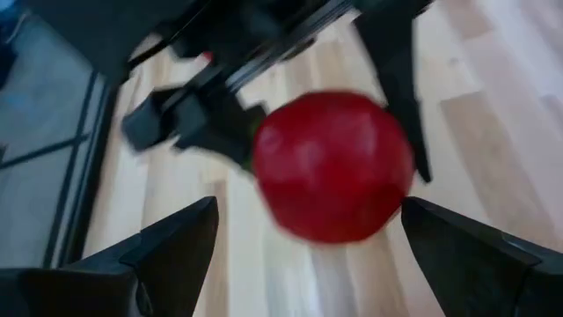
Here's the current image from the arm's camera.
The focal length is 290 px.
Could you figure out which of the point at (268, 225) and the point at (174, 112) is farther away?
[A] the point at (174, 112) [B] the point at (268, 225)
B
Between the point at (465, 55) and the point at (503, 151), which is nearer the lens?
[A] the point at (465, 55) [B] the point at (503, 151)
B
What's the length of the vector from the point at (373, 18) to the point at (465, 55)?
[A] 30.5 centimetres [B] 14.4 centimetres
A
Estimate the real-world distance between the point at (174, 112) and the point at (59, 156).
[A] 239.3 centimetres [B] 166.6 centimetres
A
How far back from the lens is the point at (251, 203)?
[A] 34.4 centimetres [B] 61.8 centimetres
A
does the point at (59, 156) exceed 300 centimetres in distance from the camera
[A] Yes [B] No
B
